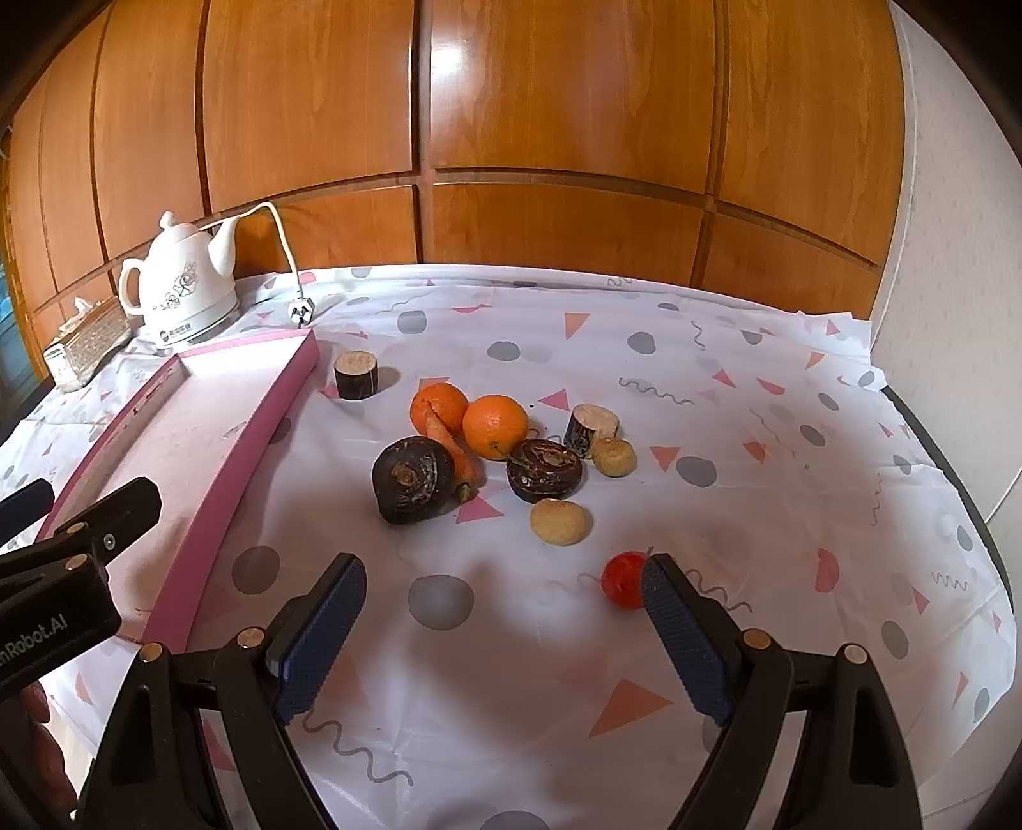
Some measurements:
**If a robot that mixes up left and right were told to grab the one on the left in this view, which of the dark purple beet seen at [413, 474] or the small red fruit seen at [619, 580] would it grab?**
the small red fruit

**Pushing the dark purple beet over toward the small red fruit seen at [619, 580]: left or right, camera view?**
right

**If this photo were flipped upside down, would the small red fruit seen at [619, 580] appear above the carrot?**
yes

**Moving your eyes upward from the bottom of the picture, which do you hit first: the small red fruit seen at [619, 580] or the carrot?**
the small red fruit

